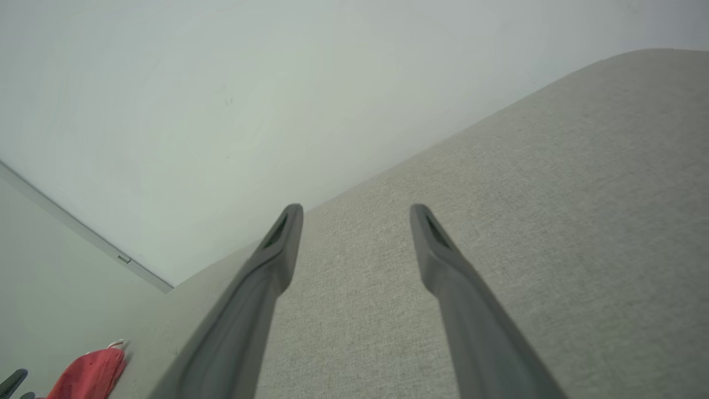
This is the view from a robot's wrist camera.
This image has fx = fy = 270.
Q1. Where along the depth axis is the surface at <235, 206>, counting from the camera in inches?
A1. around 28.8in

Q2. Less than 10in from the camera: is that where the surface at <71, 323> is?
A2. nope

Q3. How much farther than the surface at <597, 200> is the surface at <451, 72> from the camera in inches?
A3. around 12.6in

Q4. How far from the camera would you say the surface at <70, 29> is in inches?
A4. around 20.3in

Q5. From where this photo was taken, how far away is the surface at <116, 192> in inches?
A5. around 28.5in

